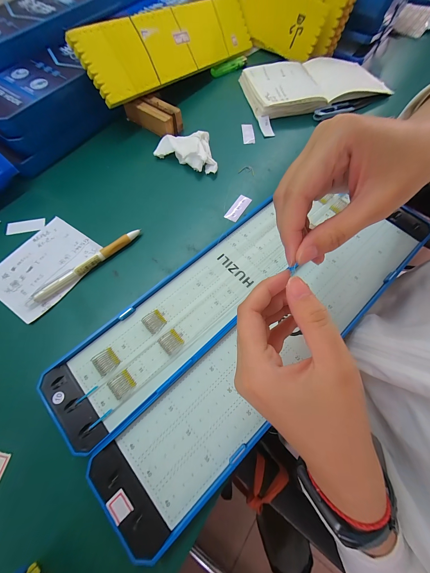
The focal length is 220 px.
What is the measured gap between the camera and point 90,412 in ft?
0.651

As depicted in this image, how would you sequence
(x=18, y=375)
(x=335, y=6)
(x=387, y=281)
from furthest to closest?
(x=335, y=6), (x=387, y=281), (x=18, y=375)

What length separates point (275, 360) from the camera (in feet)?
0.414

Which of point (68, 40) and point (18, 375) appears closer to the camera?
point (18, 375)

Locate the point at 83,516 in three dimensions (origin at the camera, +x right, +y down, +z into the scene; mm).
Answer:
(-108, 190, 180)

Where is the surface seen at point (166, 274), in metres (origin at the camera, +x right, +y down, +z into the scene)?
(-0.058, -0.015, 0.263)

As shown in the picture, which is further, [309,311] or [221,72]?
[221,72]

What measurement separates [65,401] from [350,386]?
231 mm

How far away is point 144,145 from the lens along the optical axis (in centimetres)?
34.4

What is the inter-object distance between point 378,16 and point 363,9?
1.36 inches

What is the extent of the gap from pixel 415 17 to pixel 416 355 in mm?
799

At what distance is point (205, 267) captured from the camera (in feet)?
0.854

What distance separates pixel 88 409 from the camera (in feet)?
0.654

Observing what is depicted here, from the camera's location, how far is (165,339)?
224 millimetres

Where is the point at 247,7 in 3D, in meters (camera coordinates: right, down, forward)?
(0.064, -0.552, 0.431)

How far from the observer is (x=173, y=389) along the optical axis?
20.8cm

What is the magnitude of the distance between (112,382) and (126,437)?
0.050 meters

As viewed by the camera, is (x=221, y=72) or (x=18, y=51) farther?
(x=221, y=72)

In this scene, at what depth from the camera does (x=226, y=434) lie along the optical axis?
0.194 m

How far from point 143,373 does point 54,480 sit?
0.109 metres

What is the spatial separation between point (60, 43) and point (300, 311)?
50.5cm

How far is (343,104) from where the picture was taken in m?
0.377

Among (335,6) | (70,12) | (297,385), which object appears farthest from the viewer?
(335,6)
